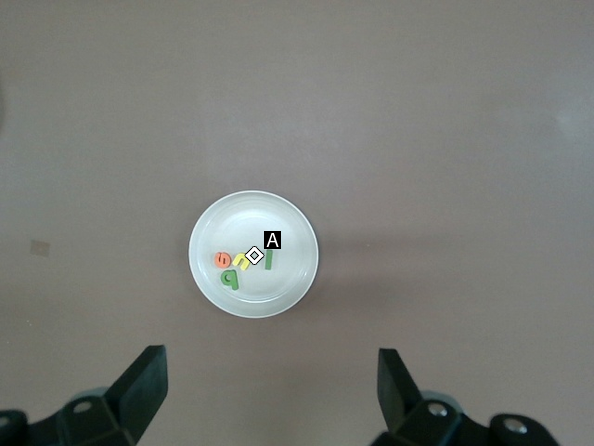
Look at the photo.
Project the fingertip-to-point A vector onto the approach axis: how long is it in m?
0.40
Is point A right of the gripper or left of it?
left
